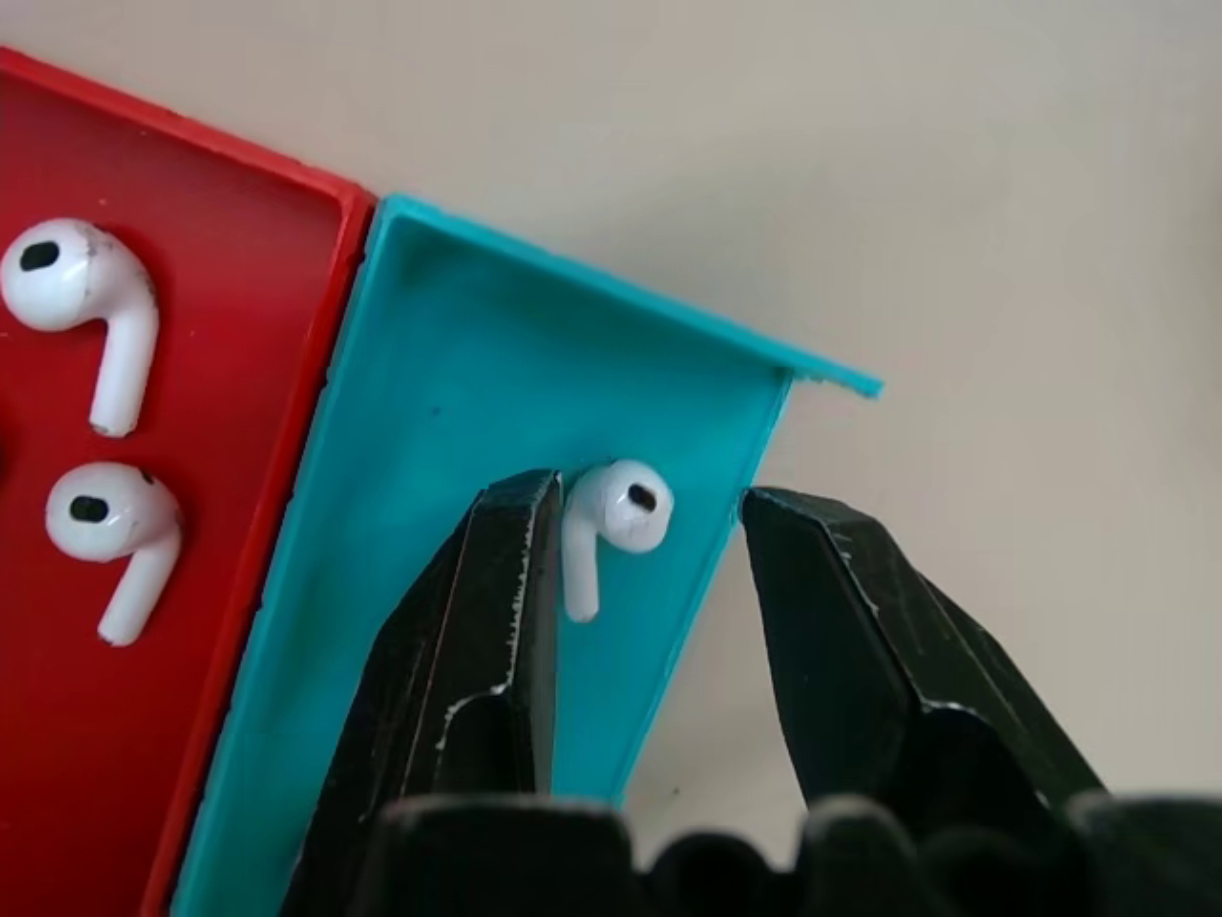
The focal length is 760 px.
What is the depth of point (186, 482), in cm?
11.5
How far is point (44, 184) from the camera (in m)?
0.101
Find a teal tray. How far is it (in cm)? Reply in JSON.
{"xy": [493, 358], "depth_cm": 11.8}
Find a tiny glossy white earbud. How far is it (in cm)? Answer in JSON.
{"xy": [621, 501], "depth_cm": 12.1}
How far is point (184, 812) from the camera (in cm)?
11.5
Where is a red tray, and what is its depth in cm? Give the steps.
Pixel: (249, 237)
Edges: (186, 119), (186, 837)
Span in pixels = 837 - 119 = 718 px
True span ≈ 10.5 cm
Depth = focal length × true span / span in pixels = 760 × 10.5 / 718 = 11.1 cm
